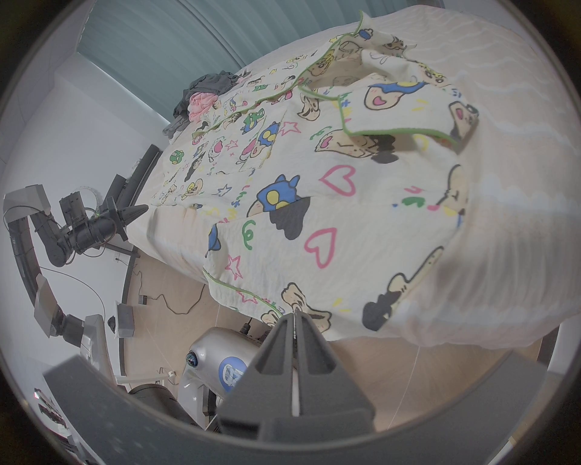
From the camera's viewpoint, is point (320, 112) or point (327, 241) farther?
point (320, 112)

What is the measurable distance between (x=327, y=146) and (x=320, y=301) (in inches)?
4.19

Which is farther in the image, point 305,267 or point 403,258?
point 305,267

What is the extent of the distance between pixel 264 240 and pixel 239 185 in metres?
0.069

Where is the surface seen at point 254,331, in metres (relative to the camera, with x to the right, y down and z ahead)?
(-0.127, 0.354, 0.499)

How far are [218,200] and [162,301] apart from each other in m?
1.350

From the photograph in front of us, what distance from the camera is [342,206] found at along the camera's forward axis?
87 millimetres

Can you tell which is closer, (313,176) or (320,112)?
(313,176)

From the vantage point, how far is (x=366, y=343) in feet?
1.214

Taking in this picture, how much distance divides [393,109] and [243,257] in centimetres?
15.2

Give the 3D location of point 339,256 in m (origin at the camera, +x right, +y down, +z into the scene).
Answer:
(0.028, 0.013, 0.086)

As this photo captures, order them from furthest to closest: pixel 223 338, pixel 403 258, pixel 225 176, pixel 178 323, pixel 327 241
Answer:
pixel 178 323, pixel 223 338, pixel 225 176, pixel 327 241, pixel 403 258

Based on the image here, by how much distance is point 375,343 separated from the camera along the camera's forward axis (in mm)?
358

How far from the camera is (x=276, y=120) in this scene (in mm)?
155

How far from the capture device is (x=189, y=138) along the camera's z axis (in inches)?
17.50

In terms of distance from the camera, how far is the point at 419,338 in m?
0.072

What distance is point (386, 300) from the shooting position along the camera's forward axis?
0.242ft

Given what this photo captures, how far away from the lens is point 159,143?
1736mm

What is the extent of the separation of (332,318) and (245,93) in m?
0.404

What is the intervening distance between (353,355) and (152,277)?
1.743m

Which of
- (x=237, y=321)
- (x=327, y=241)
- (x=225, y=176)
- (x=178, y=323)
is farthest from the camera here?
(x=178, y=323)

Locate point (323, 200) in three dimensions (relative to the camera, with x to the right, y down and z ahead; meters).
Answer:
(0.020, -0.020, 0.093)

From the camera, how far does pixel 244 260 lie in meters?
0.125
